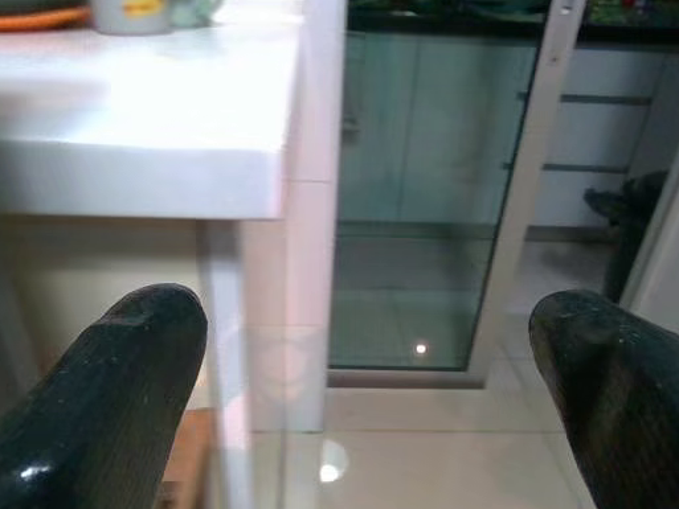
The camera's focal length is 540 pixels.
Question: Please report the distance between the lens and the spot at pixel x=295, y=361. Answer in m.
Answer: about 1.009 m

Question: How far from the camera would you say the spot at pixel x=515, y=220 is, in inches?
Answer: about 41.8 in

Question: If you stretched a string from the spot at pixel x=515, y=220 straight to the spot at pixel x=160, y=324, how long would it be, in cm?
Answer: about 105.2 cm

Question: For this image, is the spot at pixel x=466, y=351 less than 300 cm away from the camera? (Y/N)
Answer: Y

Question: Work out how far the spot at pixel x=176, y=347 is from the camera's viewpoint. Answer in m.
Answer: about 0.086 m

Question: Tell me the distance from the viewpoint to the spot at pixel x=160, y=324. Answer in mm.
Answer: about 81 mm

